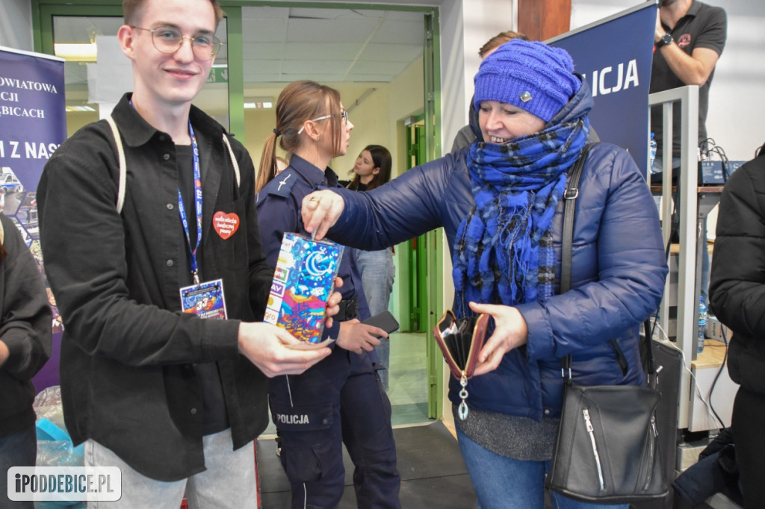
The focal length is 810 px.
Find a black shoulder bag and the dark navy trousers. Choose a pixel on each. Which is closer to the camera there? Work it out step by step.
Black shoulder bag: pixel (603, 418), depth ~ 189.1 cm
Dark navy trousers: pixel (335, 424), depth ~ 270.7 cm
Depths: 189.1 < 270.7
Closer to the camera: black shoulder bag
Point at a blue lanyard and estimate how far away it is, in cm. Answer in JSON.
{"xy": [196, 205], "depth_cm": 184.0}
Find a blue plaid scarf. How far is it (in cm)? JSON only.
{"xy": [513, 216], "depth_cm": 192.0}
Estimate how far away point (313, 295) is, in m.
1.755
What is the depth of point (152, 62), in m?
1.749
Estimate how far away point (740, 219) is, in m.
2.350
